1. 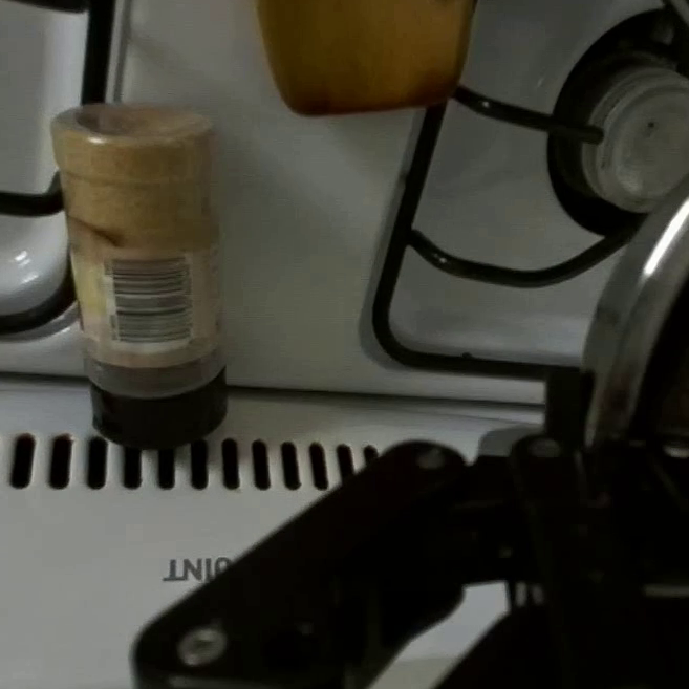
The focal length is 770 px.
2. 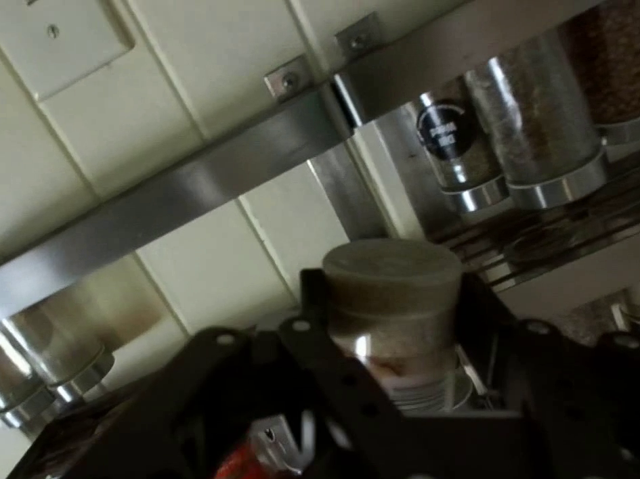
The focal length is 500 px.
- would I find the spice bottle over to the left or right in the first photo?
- Left
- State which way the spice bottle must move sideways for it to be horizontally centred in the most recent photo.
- Left
